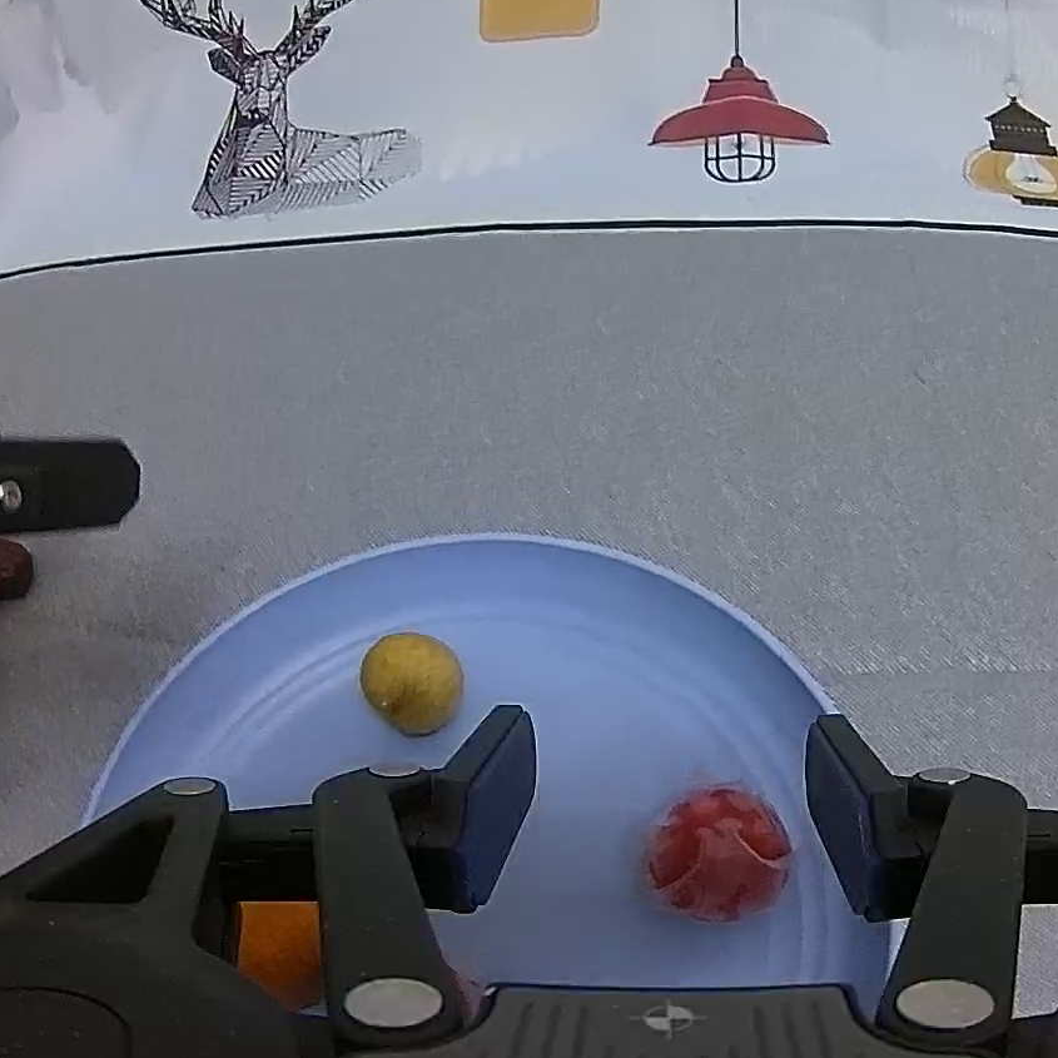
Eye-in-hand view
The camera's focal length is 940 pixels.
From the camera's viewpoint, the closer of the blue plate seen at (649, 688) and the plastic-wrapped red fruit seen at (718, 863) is the plastic-wrapped red fruit.
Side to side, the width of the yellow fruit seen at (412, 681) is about 1 inch.
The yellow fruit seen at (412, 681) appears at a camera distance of 9 inches.
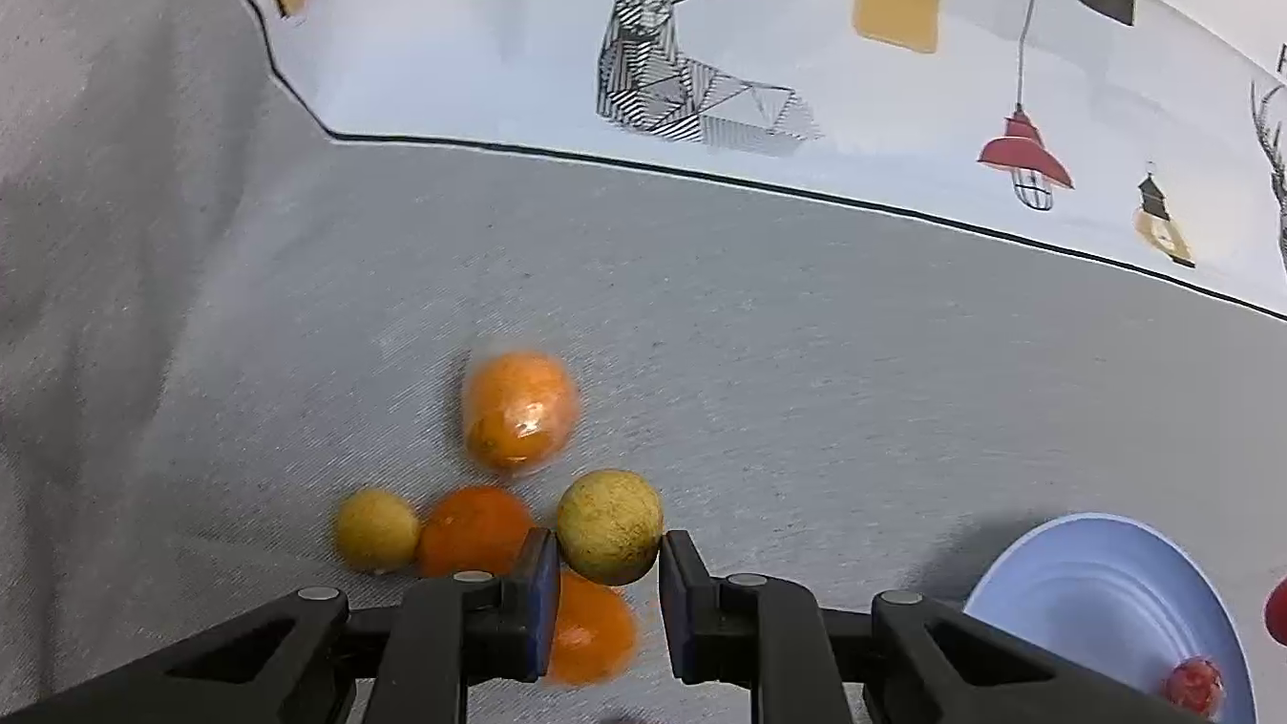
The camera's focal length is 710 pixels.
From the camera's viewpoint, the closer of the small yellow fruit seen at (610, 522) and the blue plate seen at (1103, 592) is the small yellow fruit.
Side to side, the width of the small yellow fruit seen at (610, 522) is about 1 inch.
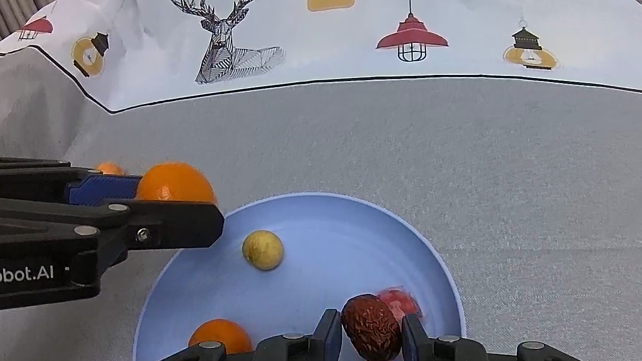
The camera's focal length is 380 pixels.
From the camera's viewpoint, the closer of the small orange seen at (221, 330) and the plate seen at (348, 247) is the small orange.
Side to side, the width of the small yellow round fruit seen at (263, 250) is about 1 inch.
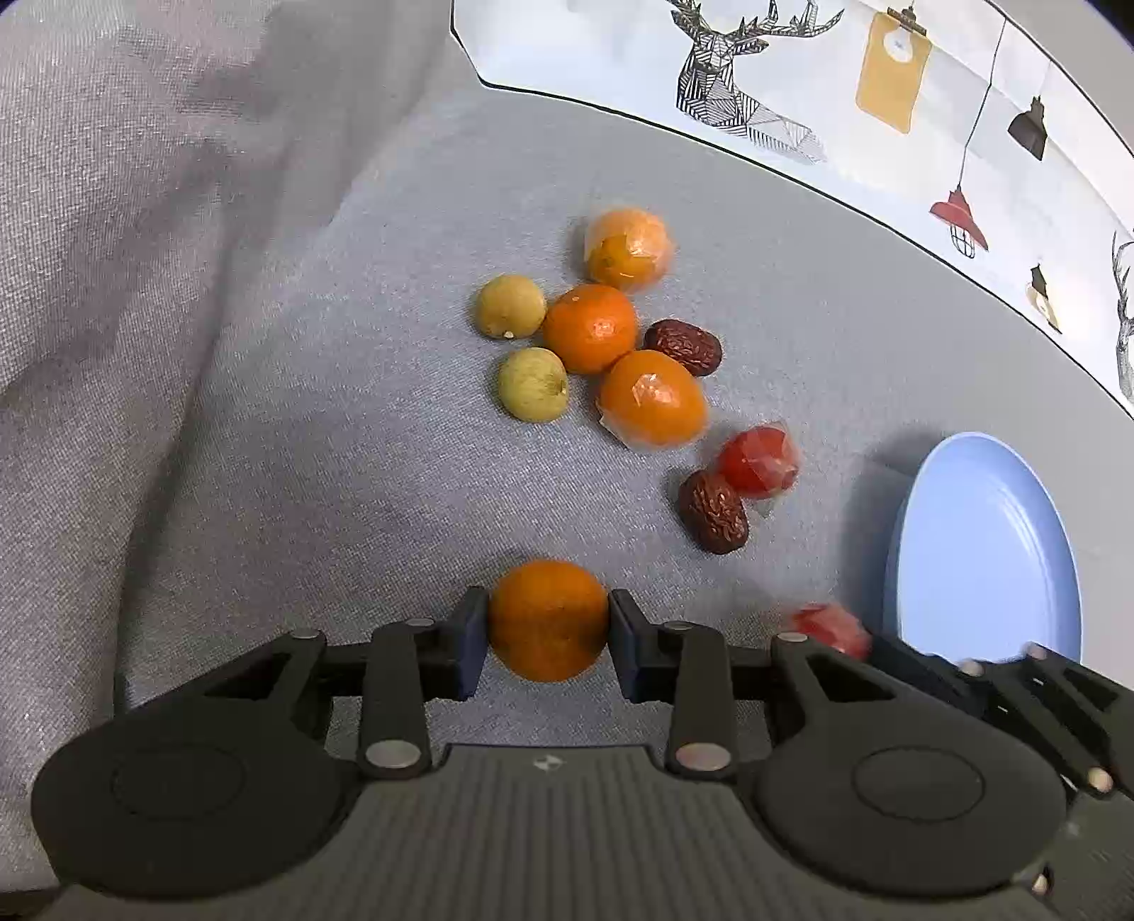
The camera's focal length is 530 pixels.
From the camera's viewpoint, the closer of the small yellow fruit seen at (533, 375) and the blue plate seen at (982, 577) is the small yellow fruit.
